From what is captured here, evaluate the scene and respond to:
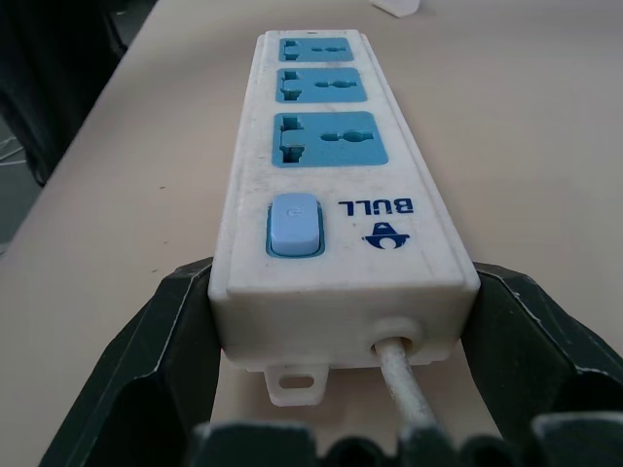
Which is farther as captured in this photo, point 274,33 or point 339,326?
point 274,33

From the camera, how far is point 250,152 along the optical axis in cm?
11.2

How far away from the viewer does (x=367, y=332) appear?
3.23 inches

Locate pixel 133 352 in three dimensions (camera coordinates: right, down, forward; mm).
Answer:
(-28, 19, 61)

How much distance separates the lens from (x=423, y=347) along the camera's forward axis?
0.09 m

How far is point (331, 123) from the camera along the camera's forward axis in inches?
4.85

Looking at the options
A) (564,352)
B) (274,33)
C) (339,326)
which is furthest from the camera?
(274,33)

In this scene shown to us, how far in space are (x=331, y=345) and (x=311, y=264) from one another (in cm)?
2.0

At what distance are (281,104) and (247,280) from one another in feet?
0.26

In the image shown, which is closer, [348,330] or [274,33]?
[348,330]

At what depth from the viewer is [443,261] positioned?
0.08 meters

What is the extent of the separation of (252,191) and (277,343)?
0.04 m

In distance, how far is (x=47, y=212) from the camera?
0.563ft

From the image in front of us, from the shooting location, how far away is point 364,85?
0.479 ft

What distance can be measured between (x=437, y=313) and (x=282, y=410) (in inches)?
2.07

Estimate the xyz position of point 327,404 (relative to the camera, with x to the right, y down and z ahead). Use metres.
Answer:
(0.006, 0.047, 0.104)

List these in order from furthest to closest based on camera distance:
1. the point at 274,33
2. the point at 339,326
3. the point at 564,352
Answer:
the point at 274,33
the point at 339,326
the point at 564,352

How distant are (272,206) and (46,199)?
144 mm

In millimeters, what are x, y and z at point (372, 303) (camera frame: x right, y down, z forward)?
(13, 14, 77)

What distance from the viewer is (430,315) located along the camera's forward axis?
0.264ft

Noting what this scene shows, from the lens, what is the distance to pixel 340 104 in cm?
13.3

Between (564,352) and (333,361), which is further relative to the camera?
(333,361)

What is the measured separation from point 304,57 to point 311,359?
0.13 m
